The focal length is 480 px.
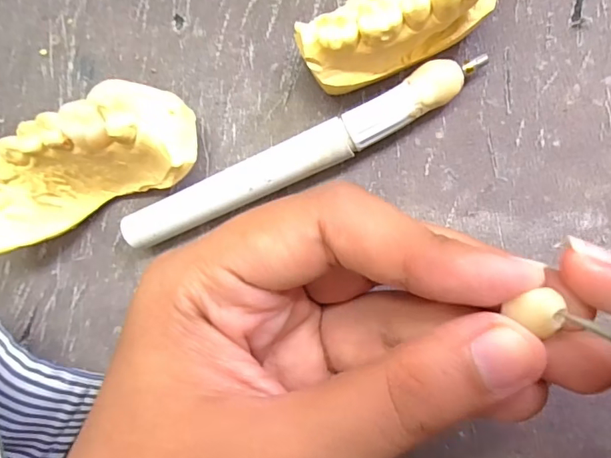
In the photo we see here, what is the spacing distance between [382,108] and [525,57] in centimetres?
4.4

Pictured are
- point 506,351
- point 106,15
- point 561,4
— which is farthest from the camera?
point 106,15

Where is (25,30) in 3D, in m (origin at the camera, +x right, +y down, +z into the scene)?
(-0.092, -0.065, 0.166)

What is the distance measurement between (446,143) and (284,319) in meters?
0.070

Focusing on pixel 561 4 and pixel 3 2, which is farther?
pixel 3 2

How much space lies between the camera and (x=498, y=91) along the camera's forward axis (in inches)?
5.28

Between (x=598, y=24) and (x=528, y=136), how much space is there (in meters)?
0.035

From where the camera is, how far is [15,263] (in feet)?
0.554

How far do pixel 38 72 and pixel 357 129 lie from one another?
0.359ft

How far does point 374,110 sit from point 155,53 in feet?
0.244

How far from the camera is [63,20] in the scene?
0.536 ft

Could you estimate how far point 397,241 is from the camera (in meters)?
0.091

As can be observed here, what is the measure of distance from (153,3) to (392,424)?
143 mm

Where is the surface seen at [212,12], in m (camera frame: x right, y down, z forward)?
(-0.028, -0.067, 0.153)

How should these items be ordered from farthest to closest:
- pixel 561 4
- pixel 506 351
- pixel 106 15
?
1. pixel 106 15
2. pixel 561 4
3. pixel 506 351

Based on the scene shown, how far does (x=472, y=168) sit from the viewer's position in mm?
137

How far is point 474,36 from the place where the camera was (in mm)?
135

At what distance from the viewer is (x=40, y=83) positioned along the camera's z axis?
16.6 cm

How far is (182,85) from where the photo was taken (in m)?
0.155

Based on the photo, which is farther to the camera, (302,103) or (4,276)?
(4,276)

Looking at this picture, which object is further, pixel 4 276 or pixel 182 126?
pixel 4 276

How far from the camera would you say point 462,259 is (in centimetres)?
8.6

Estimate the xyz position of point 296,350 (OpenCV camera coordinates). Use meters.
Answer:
(-0.002, 0.029, 0.117)
